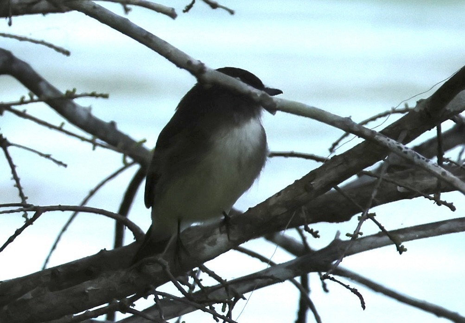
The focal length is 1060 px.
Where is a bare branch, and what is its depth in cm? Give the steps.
Location: (83, 204)
Opposite edges: (41, 268), (132, 162)
Size in pixels = √((132 - 41)² + (268 - 162)²) = 140 px
Physical size ≈ 8.7 cm
Distance = focal length · physical size / size in pixels = 1060 · 8.7 / 140 = 65.9 cm
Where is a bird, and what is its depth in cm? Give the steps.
Location: (203, 159)
Opposite edges: (135, 262), (254, 75)
Size in pixels = √((254 - 135)² + (262 - 75)²) = 222 px
Physical size ≈ 13.5 cm
Distance = focal length · physical size / size in pixels = 1060 · 13.5 / 222 = 64.5 cm
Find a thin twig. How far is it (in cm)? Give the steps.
Location: (59, 129)
Opposite edges: (3, 107), (120, 151)
Size in pixels = √((120 - 3)² + (151 - 107)²) = 125 px
Physical size ≈ 6.7 cm
Distance = focal length · physical size / size in pixels = 1060 · 6.7 / 125 = 56.8 cm
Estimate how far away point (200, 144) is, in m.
0.631
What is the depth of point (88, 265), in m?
0.610
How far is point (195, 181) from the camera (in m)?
0.637
